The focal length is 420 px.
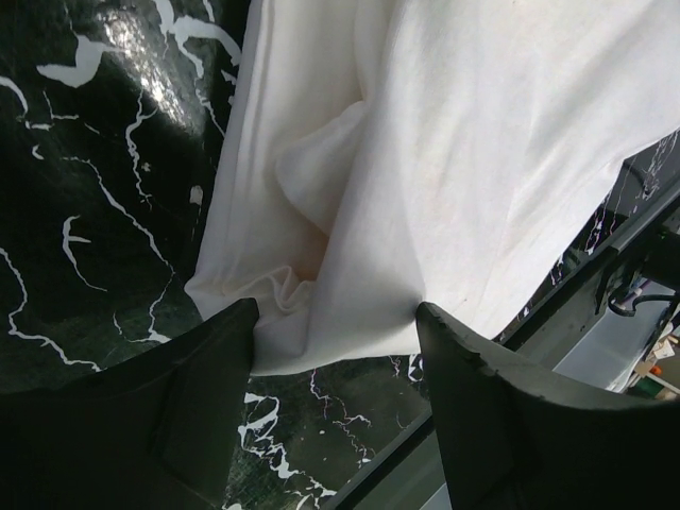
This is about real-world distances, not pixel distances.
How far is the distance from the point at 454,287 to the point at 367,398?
0.12 m

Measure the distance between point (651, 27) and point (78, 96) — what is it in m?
0.24

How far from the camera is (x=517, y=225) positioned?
222 millimetres

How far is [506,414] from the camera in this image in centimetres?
7.3

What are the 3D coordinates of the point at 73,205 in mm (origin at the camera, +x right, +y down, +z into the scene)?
(-77, -15, 118)

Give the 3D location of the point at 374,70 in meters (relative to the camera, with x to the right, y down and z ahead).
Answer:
(0.011, -0.061, 0.134)

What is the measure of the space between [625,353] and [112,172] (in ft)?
3.07

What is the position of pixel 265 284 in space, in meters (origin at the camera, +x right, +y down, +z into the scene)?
(-0.028, 0.009, 0.151)

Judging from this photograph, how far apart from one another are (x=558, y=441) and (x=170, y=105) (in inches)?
4.95

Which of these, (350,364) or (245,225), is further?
(350,364)

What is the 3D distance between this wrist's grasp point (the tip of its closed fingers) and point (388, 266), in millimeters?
25

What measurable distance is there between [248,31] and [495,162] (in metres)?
0.11

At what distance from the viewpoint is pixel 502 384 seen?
78 millimetres

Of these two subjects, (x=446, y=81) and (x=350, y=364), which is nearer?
(x=446, y=81)

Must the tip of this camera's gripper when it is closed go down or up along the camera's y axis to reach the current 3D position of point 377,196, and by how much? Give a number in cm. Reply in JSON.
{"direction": "up", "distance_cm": 4.0}

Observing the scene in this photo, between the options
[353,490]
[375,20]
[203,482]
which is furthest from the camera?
[353,490]

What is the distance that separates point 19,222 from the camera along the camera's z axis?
0.11m

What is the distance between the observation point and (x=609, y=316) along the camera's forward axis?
0.57m

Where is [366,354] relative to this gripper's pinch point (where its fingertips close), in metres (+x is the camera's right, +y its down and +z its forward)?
(0.011, 0.017, 0.008)

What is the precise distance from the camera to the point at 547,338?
0.44 meters

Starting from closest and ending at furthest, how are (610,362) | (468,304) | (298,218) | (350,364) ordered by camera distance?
(298,218), (468,304), (350,364), (610,362)

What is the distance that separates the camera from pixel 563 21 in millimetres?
169

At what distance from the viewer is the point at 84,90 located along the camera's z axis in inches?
4.24

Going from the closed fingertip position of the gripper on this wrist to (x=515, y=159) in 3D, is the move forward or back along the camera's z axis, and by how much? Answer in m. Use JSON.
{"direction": "forward", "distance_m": 0.037}

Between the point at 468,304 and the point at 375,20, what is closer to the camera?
the point at 375,20

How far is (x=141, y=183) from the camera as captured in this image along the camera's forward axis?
127 mm

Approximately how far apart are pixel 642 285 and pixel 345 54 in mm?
546
